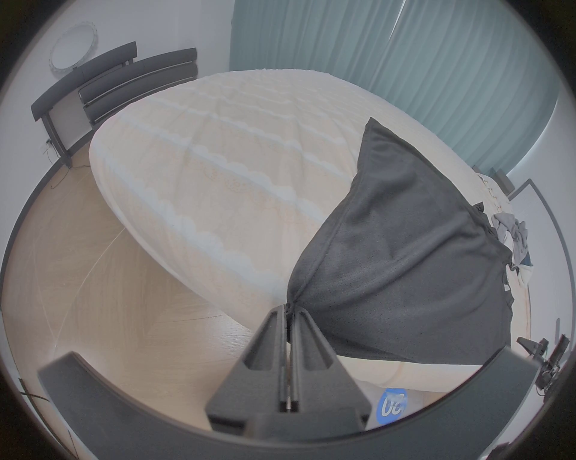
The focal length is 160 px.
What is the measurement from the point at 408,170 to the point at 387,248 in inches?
6.91

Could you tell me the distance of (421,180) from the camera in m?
0.210

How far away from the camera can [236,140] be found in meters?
0.174

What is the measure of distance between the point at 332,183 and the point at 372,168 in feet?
0.262

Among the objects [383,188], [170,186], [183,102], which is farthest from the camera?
[183,102]

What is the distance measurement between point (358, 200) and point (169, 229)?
18.4 cm

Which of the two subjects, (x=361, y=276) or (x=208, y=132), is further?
(x=208, y=132)

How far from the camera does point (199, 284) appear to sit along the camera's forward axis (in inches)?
4.74

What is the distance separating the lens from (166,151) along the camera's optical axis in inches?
5.69

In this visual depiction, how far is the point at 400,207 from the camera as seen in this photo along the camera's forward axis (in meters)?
0.164

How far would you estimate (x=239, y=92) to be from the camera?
27.2 centimetres

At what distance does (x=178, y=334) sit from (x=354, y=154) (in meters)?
0.642

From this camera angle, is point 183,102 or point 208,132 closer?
point 208,132

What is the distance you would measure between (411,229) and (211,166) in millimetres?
230

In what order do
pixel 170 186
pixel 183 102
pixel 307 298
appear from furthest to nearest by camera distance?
pixel 183 102 > pixel 170 186 > pixel 307 298

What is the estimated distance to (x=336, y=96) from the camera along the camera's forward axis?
41.1 cm

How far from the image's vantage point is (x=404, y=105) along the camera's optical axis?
3.014 feet

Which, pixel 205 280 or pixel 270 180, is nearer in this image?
pixel 205 280

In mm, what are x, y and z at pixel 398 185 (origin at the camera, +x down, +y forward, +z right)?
(-60, 180, 152)

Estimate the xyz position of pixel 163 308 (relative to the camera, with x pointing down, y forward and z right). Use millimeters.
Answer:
(255, 391, -402)

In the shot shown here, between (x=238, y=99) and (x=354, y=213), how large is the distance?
1.027 feet

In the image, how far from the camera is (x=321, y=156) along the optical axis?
0.191 meters

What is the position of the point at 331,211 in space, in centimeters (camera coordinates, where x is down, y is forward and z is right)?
(-1.8, 14.9, 4.4)
